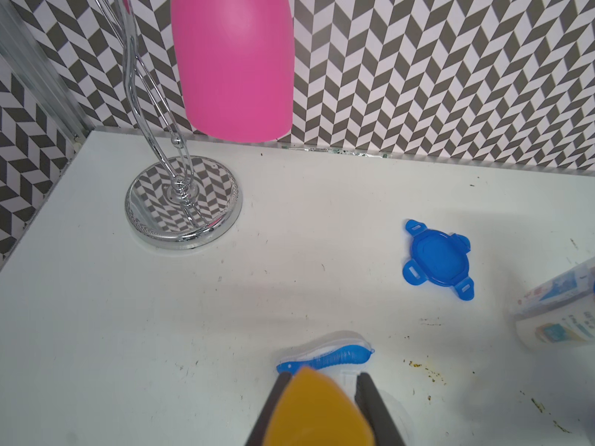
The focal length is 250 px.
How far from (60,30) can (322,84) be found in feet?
1.173

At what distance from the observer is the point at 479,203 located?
0.420 meters

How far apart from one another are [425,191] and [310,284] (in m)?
0.260

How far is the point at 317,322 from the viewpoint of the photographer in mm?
296

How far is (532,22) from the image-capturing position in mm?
336

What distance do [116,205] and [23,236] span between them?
0.107 m

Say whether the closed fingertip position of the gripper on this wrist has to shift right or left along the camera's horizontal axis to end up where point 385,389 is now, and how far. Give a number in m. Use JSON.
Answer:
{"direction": "right", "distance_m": 0.091}

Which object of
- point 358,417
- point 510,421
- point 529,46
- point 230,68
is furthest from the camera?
point 529,46

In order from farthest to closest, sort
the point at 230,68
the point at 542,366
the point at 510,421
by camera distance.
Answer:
1. the point at 542,366
2. the point at 510,421
3. the point at 230,68

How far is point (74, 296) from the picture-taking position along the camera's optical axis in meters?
0.302

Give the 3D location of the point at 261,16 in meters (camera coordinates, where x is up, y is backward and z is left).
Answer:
(0.114, -0.157, 0.020)

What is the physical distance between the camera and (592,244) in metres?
0.391

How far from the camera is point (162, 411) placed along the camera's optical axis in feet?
0.795

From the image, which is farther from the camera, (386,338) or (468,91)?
(468,91)

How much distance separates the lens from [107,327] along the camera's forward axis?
284mm

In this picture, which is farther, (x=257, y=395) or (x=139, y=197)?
(x=139, y=197)

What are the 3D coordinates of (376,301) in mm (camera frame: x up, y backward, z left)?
(-97, -314, -104)

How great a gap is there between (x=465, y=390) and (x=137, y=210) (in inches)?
18.04

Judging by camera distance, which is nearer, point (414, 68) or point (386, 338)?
point (386, 338)

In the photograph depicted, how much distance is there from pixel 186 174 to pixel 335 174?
234mm

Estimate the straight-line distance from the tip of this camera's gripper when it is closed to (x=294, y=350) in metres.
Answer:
0.203

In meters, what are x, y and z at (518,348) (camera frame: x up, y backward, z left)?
(-0.148, -0.290, -0.281)

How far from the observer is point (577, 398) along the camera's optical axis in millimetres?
260

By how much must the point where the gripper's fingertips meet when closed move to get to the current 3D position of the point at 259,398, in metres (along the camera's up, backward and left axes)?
(-0.114, -0.159, 0.045)

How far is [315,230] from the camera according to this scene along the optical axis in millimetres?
372

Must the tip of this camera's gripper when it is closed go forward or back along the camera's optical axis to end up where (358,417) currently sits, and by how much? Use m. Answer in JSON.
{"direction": "back", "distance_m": 0.024}

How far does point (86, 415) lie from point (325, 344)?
24.1cm
